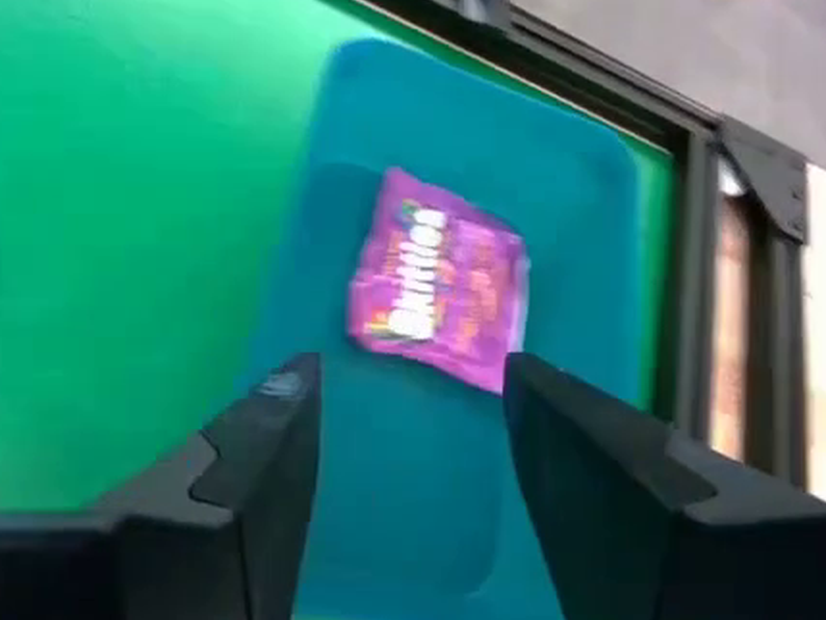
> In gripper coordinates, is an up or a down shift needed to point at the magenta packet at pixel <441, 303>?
down
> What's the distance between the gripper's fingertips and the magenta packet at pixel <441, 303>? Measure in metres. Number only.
0.155
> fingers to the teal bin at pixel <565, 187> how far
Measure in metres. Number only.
0.186
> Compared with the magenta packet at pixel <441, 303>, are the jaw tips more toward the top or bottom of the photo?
bottom
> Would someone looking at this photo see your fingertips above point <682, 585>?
yes
